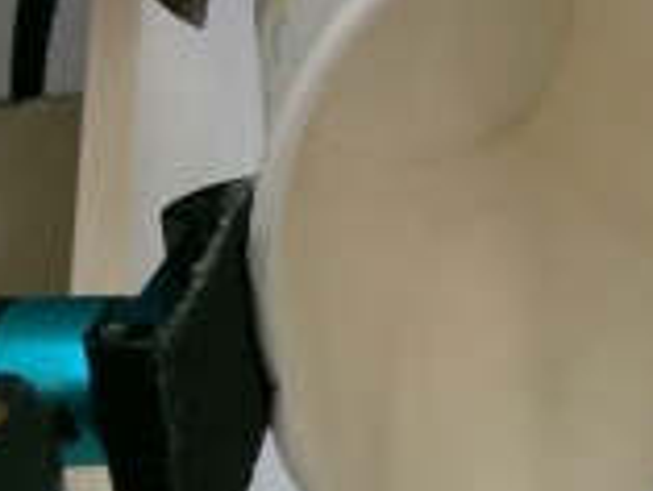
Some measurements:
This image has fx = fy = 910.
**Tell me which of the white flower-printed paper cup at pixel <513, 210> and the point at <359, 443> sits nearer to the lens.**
point at <359, 443>

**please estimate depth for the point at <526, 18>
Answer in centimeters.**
13.6

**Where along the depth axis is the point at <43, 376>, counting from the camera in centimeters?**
8.1

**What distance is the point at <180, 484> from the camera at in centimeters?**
7.8

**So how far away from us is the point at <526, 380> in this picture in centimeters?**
12.0

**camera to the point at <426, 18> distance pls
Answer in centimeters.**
13.7

